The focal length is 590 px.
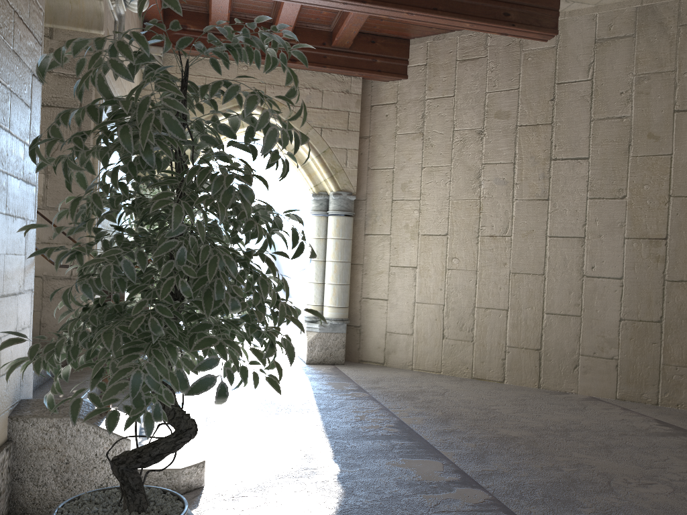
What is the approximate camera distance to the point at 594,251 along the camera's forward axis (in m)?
5.09

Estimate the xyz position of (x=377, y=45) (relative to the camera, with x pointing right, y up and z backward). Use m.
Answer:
(0.34, 2.39, -5.93)

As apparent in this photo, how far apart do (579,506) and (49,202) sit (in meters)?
3.28

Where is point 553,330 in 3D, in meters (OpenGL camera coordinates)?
(1.85, -0.40, -5.26)

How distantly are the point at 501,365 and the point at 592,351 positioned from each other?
80 centimetres

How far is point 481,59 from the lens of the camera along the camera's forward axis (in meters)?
5.62

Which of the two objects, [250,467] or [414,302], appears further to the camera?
[414,302]

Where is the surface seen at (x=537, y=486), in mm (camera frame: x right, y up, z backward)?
(912, -946, -2790)

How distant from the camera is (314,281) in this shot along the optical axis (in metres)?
6.16

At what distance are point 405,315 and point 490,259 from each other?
3.37ft

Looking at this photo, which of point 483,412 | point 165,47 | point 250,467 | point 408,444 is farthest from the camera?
point 483,412

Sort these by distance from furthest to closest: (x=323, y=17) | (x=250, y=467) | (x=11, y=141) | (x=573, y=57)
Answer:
(x=323, y=17), (x=573, y=57), (x=250, y=467), (x=11, y=141)

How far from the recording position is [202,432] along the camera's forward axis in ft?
9.82

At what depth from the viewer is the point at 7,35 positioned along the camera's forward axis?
1.92 m

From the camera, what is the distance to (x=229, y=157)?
175cm

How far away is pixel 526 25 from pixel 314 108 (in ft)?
7.11

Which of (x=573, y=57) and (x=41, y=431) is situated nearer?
(x=41, y=431)

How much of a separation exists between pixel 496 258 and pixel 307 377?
206cm

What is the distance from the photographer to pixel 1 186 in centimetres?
193

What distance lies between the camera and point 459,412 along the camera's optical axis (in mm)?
4240

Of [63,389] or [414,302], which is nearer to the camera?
[63,389]

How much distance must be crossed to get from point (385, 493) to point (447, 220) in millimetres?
3631

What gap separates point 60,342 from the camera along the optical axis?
57.1 inches
